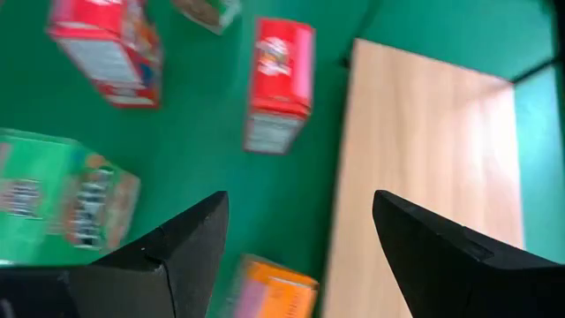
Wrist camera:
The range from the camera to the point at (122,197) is 248 mm.
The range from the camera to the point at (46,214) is 152 mm.
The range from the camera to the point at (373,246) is 260 mm.
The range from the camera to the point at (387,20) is 388 mm.
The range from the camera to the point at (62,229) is 167 mm.
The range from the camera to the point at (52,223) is 157 mm.
